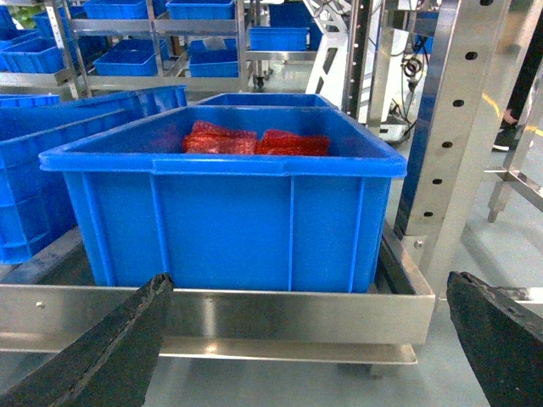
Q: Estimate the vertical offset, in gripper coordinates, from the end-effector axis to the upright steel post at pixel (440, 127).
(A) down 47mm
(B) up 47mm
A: A
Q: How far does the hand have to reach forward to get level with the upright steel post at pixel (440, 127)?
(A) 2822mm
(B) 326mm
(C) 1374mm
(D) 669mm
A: B
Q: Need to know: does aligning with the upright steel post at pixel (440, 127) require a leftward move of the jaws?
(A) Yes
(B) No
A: B
